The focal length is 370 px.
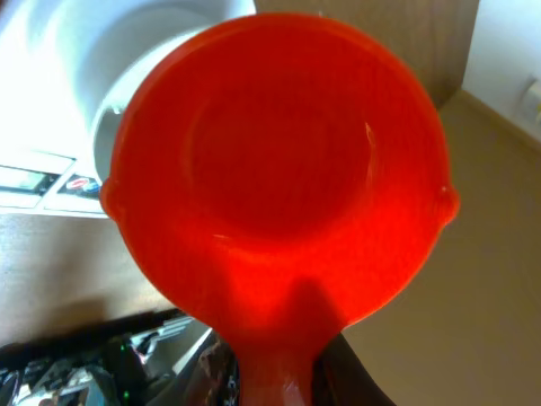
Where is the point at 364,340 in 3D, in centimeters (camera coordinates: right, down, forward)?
(20.3, 29.5, 77.8)

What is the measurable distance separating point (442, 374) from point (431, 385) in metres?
0.031

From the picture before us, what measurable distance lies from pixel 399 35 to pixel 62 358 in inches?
23.59

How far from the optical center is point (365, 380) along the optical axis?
61 millimetres

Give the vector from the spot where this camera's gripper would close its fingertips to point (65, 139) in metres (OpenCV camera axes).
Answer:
(-0.132, -0.074, 0.141)

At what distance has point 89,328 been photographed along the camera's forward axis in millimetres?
506

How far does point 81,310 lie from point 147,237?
1.466ft

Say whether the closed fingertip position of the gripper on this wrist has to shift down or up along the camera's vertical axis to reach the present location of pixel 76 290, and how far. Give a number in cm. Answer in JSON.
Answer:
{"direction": "down", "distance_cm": 6.3}

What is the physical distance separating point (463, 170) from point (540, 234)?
0.198 meters

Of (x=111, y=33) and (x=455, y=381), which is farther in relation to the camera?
(x=455, y=381)

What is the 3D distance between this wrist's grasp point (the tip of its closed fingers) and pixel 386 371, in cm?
77.2

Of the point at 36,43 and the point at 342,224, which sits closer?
the point at 342,224

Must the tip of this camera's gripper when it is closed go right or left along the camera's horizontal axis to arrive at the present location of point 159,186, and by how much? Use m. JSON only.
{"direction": "left", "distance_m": 0.027}

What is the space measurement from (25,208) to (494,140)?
2.837 ft

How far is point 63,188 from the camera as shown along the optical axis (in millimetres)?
272

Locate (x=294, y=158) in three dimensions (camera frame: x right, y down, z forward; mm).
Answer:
(6, -11, 88)

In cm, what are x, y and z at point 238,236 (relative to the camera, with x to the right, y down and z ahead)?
(-0.8, 0.8, 9.2)

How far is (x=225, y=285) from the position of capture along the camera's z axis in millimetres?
86

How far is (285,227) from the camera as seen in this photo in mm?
92

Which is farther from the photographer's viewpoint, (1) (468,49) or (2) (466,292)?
(2) (466,292)

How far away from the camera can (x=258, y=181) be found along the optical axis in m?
0.089

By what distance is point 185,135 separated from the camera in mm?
84

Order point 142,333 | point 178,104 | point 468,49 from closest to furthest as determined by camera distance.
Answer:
point 178,104 < point 142,333 < point 468,49

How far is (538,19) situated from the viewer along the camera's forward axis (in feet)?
1.648

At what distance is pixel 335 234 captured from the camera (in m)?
0.091

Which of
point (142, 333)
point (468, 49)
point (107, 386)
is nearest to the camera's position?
point (107, 386)

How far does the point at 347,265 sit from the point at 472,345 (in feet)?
2.601
